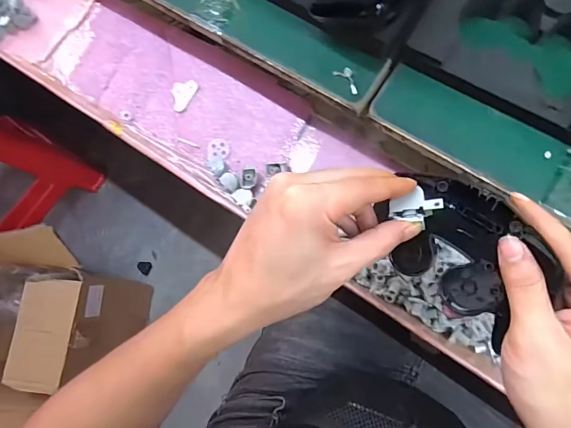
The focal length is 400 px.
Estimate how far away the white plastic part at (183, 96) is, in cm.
53.5
